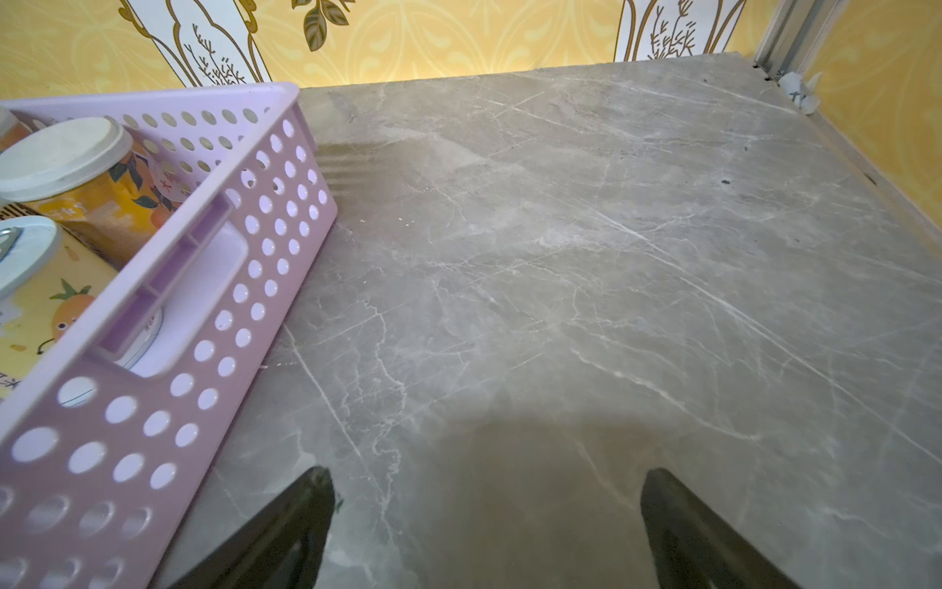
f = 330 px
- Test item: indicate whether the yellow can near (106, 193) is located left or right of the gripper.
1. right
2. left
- 2
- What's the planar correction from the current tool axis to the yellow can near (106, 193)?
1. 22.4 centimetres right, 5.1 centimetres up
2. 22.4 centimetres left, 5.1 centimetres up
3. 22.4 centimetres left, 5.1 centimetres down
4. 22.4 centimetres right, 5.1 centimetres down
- 2
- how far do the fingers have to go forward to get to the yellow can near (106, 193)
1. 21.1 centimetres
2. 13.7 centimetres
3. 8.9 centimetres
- 2
